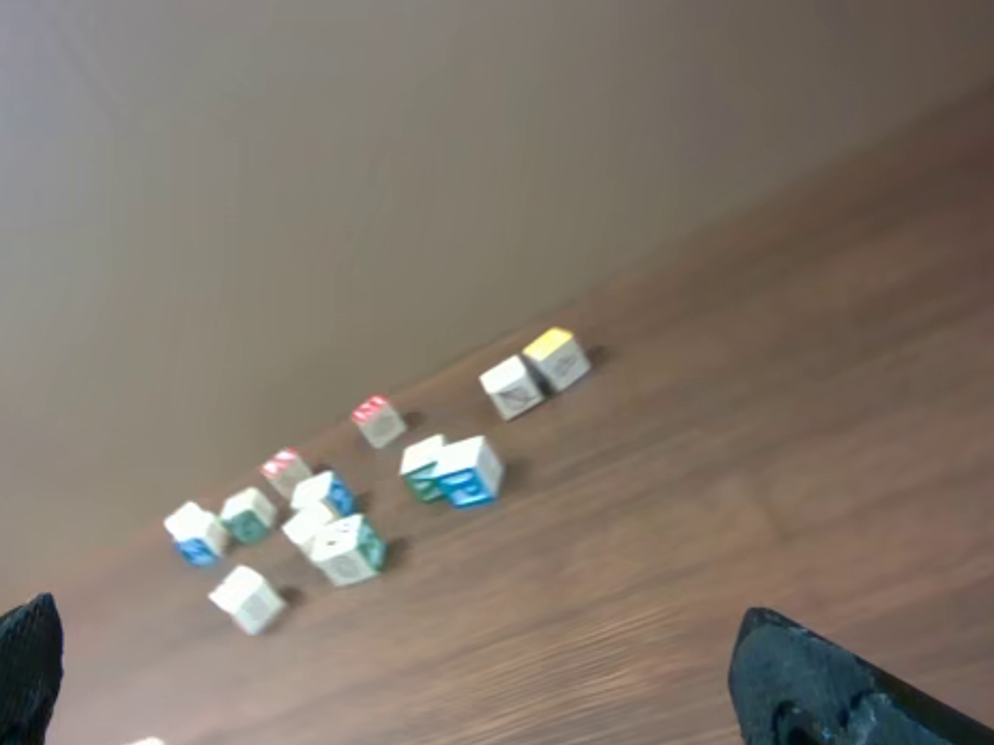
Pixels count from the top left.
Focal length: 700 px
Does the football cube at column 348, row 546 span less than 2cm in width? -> No
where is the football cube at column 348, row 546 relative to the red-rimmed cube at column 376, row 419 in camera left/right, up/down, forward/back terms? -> Left: 1.3cm, down: 7.1cm, back: 14.2cm
